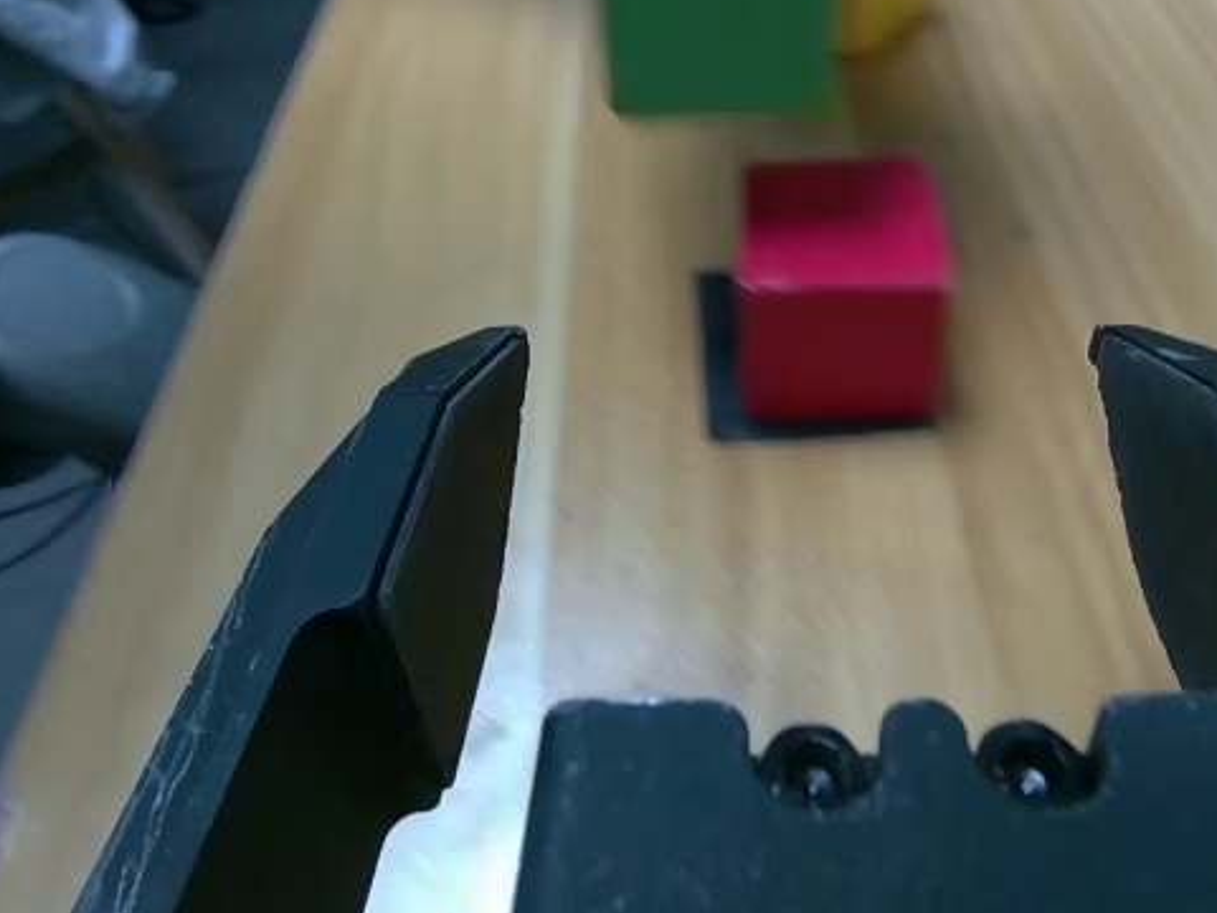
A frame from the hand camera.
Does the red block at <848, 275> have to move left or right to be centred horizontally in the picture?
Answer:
Left.
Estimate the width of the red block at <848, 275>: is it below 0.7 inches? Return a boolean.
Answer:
False
